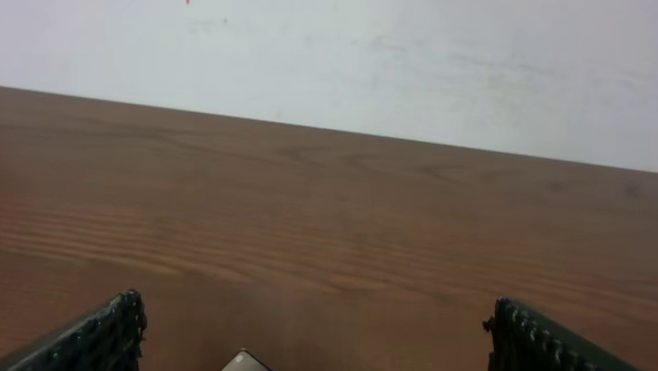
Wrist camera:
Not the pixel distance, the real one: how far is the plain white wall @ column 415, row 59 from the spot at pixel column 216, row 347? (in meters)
0.486
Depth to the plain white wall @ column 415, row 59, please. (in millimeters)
569
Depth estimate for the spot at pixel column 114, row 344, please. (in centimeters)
8.3
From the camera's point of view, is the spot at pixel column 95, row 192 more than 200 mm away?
Yep.
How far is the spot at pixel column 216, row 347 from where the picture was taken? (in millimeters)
258
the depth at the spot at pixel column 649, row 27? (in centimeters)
55.4
